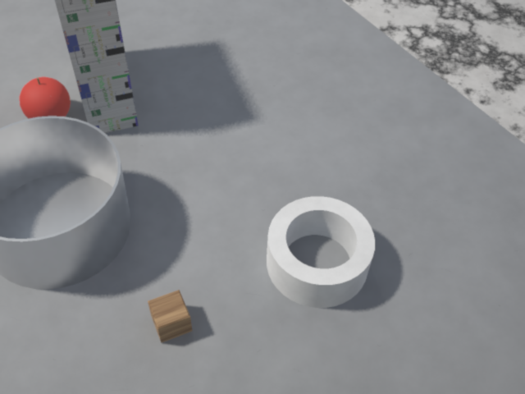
what is the distance from camera to the spot at 244,107 minus the distance to the spot at 426,330
Give it in mm. Just the number.
201
Which one is closer up, the spot at 3,119 or the block near 170,316?
block near 170,316
Which one is more distant from the lens: the spot at 49,173 or the spot at 300,279?
spot at 49,173
Compute the depth of the spot at 75,194 in camera coordinates. Give it in mm. Just the number.
750
Work out how far the spot at 244,107 is from the block near 170,316. Give it in mm. Just the number.
344
